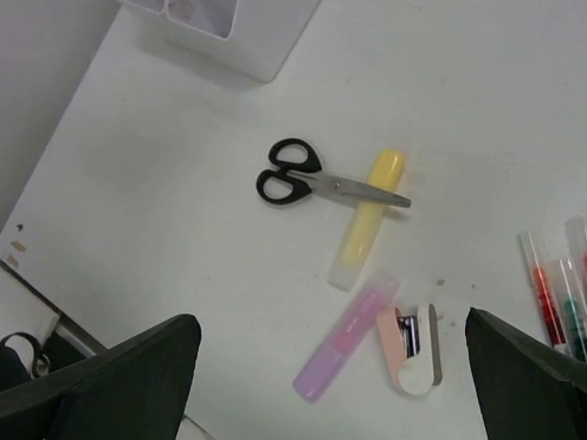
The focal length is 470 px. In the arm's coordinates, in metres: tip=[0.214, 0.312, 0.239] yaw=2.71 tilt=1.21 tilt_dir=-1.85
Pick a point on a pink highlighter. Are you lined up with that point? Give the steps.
Pink highlighter: pixel (378, 293)
Going straight down, the gripper lands at: (455, 369)
Error right in the picture: about -0.054 m
Error up in the picture: about 0.060 m
Picture right, in the arm's axes = (cos(yaw), sin(yaw)) = (cos(2.71), sin(2.71)) = (-0.908, 0.418)
Picture up, in the arm's axes = (-sin(yaw), cos(yaw)) = (-0.418, -0.908)
Move = error right * picture right + error up * picture up = -0.054 * (-0.908, 0.418) + 0.060 * (-0.418, -0.908) = (0.024, -0.077) m
Goal = tip + move = (0.214, 0.312) + (0.024, -0.077) = (0.238, 0.235) m
Length of the move = sqrt(0.024^2 + (-0.077)^2) = 0.081 m
Lined up (within 0.02 m)? 0.081 >= 0.02, so no
